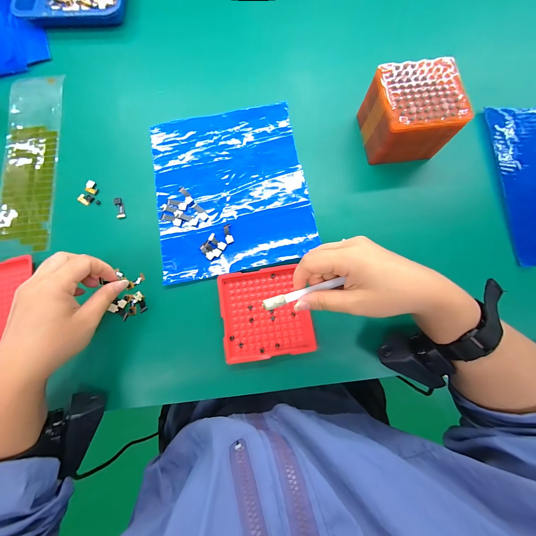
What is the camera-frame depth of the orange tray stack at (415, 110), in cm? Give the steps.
Opposite edges: (357, 113), (473, 113)
True size across the view: about 14.3 cm
Size in pixels = 473 - 357 = 116 px
Focal length: about 240 px
Distance = focal length * true size / size in pixels = 240 * 14.3 / 116 = 29.6 cm
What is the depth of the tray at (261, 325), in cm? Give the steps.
Opposite edges: (223, 327), (310, 313)
True size across the view: about 10.2 cm
Size in pixels = sqrt((310 - 223)^2 + (327 - 313)^2) = 88 px
Distance = focal length * true size / size in pixels = 240 * 10.2 / 88 = 27.8 cm
